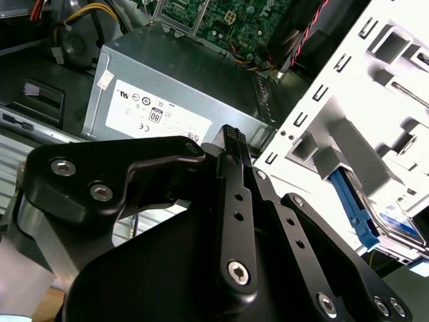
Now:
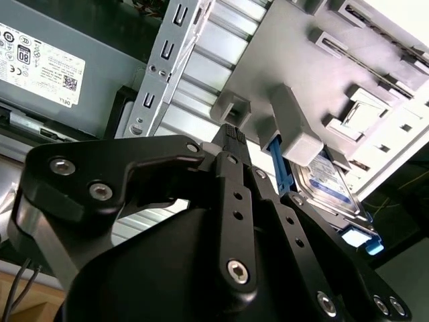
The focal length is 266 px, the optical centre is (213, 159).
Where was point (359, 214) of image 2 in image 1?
[426, 245]
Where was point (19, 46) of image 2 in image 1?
[153, 108]
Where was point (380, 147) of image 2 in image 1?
[427, 174]
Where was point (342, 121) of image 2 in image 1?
[398, 152]
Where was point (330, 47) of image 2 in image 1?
[398, 89]
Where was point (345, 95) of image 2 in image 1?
[402, 129]
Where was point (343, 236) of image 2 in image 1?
[415, 268]
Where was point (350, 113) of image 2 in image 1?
[407, 146]
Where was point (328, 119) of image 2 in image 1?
[384, 150]
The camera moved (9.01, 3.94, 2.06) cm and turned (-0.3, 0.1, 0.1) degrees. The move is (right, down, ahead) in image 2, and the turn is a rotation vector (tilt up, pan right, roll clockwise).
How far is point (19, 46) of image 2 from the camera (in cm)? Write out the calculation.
In image 1: (153, 108)
Lens distortion: small
With the camera's turn undone = (153, 108) rotated by (0.3, -0.1, -0.1) degrees = (152, 107)
Disparity in x = 152 - 19 = 133 px
Pixels from centre = 152 - 213 = -61 px
Depth = (focal length × move right - pixels from centre × move ahead) / disparity = (266 × 9.01 - (-61) × 2.06) / 133 = (2396.66 - (-125.66)) / 133 = 2522.32 / 133 = 19.0 cm
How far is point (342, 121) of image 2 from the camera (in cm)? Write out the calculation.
In image 1: (398, 152)
Lens distortion: small
With the camera's turn undone = (398, 152) rotated by (0.3, -0.1, -0.1) degrees = (397, 150)
Disparity in x = 397 - 342 = 55 px
Pixels from centre = 397 - 213 = 184 px
Depth = (focal length × move right - pixels from centre × move ahead) / disparity = (266 × 9.01 - 184 × 2.06) / 55 = (2396.66 - 379.04) / 55 = 2017.62 / 55 = 36.7 cm
